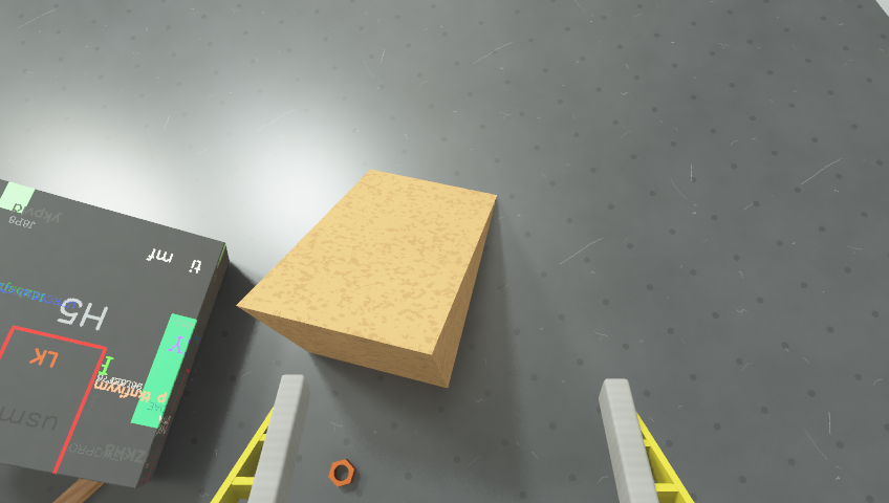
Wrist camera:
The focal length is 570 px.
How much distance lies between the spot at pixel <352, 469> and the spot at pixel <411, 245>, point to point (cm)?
12.8 cm
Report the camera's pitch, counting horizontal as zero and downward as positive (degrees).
69 degrees
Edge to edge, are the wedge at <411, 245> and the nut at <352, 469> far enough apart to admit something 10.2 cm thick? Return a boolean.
False
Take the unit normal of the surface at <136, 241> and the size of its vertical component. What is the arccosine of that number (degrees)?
21 degrees
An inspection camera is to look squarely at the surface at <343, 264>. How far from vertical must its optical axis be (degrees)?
40 degrees
